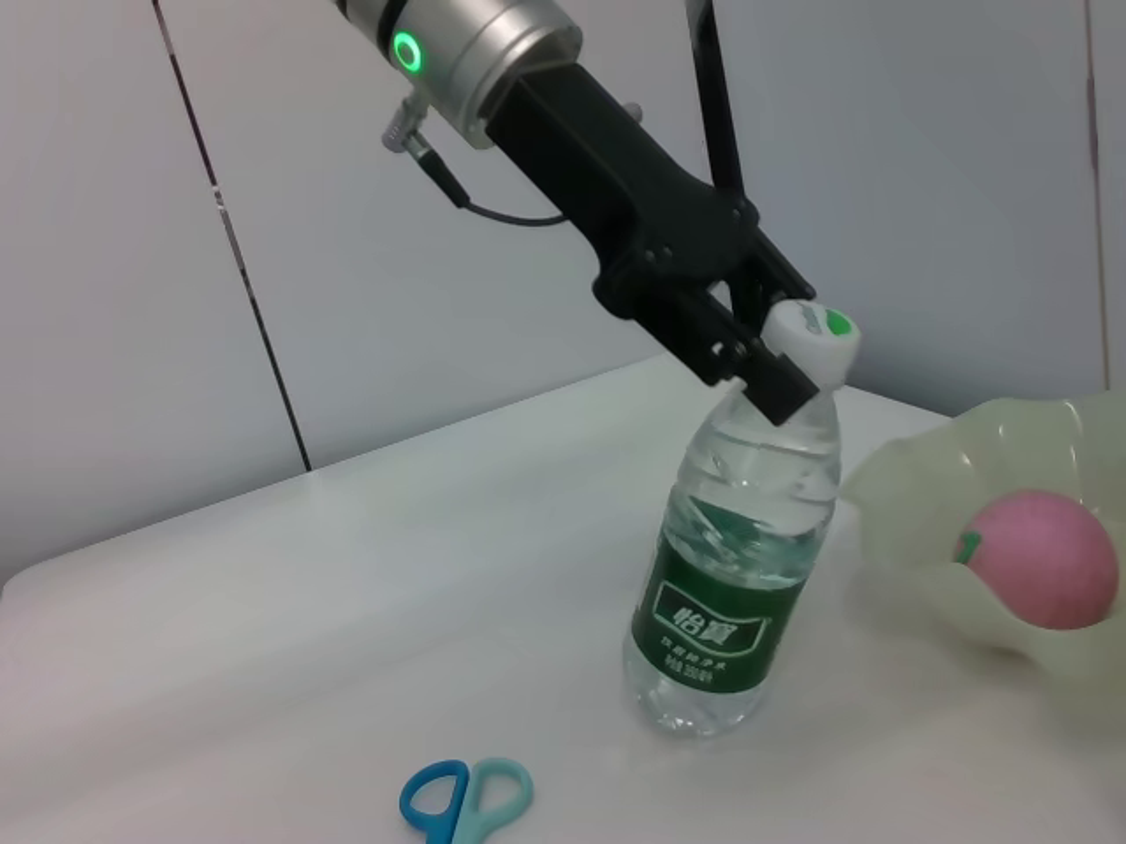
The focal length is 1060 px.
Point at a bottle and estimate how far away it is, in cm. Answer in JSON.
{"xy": [752, 500], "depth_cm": 39.9}
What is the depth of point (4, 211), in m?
0.725
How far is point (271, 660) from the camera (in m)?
0.570
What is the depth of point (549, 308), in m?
0.896
